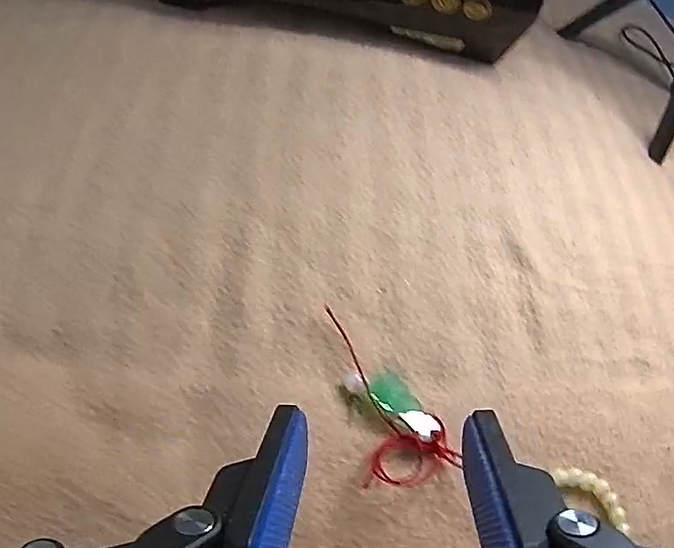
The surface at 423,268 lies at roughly 226 mm from the camera.
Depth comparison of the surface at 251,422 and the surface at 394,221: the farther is the surface at 394,221.
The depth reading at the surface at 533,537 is 72 mm.
